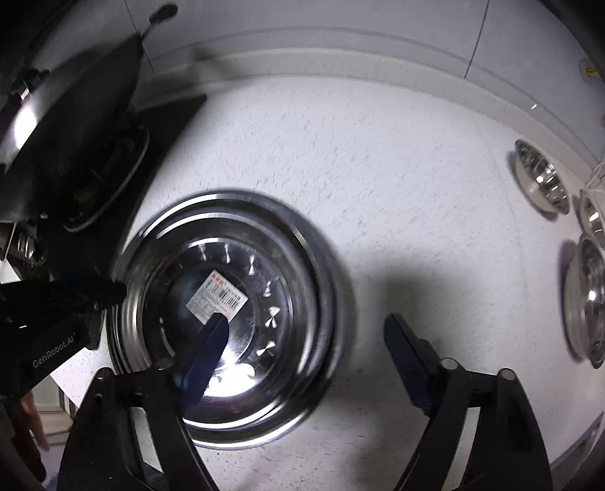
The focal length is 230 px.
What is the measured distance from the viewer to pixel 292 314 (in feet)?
0.50

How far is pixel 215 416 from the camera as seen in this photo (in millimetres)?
124

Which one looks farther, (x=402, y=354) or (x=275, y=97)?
(x=275, y=97)

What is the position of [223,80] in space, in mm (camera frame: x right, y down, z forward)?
(-133, -293, 295)

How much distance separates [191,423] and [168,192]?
20.7 cm

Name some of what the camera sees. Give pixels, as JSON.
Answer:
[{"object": "steel plate", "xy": [227, 314]}]

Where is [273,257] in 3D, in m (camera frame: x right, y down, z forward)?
(-0.020, 0.002, 0.165)

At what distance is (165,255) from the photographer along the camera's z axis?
166 mm

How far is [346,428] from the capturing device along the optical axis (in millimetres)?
120

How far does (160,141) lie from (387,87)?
1.088ft

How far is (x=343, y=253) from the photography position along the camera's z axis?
0.17 meters

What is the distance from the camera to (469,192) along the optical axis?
7.39 inches

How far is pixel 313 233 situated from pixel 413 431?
0.17 m

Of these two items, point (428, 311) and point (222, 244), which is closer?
point (428, 311)

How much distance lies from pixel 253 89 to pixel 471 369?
40.6 cm

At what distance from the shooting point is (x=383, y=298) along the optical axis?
153mm

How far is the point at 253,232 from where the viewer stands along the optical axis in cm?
16.8

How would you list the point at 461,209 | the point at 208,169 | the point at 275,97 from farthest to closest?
the point at 275,97, the point at 208,169, the point at 461,209
